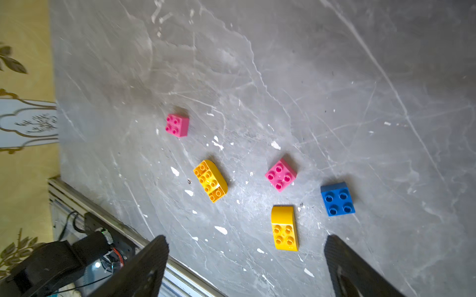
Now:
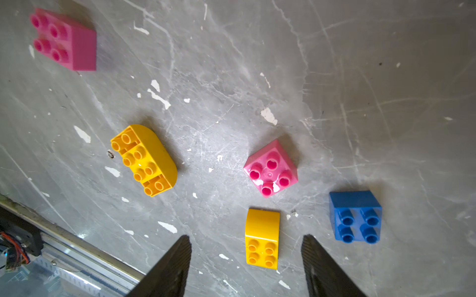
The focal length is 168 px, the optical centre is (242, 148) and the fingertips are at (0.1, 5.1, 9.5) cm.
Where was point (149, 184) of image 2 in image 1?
[213, 193]
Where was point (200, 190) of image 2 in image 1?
[241, 197]
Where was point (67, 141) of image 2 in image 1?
[166, 176]
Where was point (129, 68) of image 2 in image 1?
[203, 132]
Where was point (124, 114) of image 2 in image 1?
[198, 156]
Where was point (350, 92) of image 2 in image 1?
[315, 126]
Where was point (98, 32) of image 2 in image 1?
[190, 118]
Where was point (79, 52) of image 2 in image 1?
[182, 128]
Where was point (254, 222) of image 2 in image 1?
[276, 212]
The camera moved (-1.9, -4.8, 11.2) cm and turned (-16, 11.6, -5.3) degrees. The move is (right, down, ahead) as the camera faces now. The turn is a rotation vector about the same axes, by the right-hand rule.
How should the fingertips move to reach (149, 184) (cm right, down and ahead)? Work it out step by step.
In image 1: (213, 193)
Lens distortion: small, but non-square pixels can throw off triangulation
Depth ≈ 16.7 cm
Right of the camera ≈ -9.3 cm
Down from the camera ≈ 3.3 cm
From the fingertips = (right, down, depth) - fingertips = (-9.3, 3.3, 16.7) - (0.1, 5.1, 9.5) = (-9.4, -1.8, 7.2) cm
Is that point where the fingertips would close? no
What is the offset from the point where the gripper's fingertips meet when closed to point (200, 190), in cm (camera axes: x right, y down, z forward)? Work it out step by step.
In image 1: (241, 197)
Lens distortion: small
Corrected for the turn = (241, 197) rotated by (16, -11.6, 5.3) degrees = (205, 147)
Shift in y = 147 - 190 = -43 px
Pixels from centre = 147 - 148 = -1 px
Depth = (focal length × move down - pixels from centre × move ahead) / shift = (168 × (-4.8) - (-1) × 11.2) / (-43) = (-806.4 - (-11.2)) / (-43) = -795.2 / (-43) = 18.5 cm
Right of the camera ≈ -4.7 cm
Down from the camera ≈ 4.3 cm
From the fingertips = (right, down, depth) - fingertips = (-4.7, 4.3, 18.5) - (0.1, 5.1, 9.5) = (-4.8, -0.8, 9.0) cm
Is that point where the fingertips would close? no
